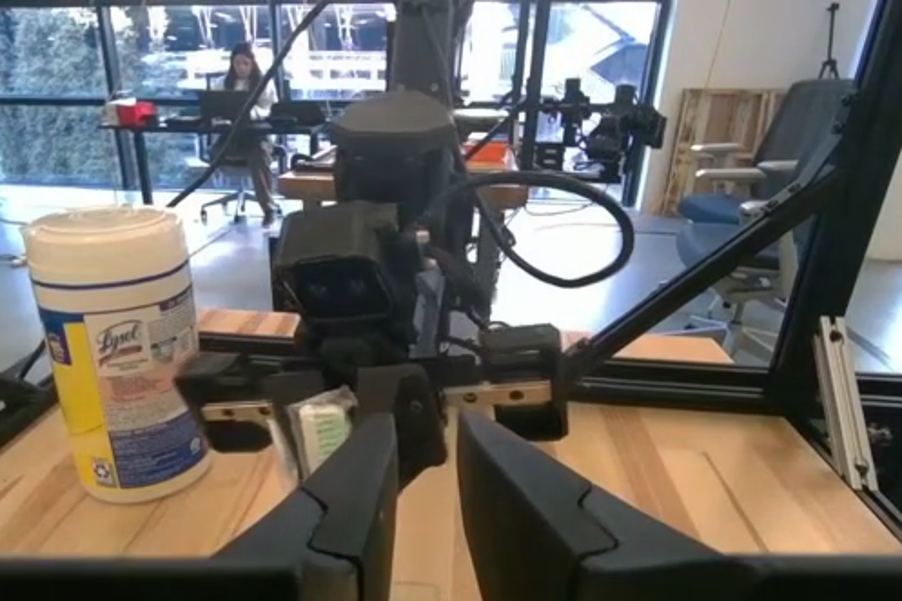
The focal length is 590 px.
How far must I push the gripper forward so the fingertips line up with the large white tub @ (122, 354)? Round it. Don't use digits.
Twenty-eight centimetres.
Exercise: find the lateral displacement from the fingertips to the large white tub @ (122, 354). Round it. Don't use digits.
Nineteen centimetres left.
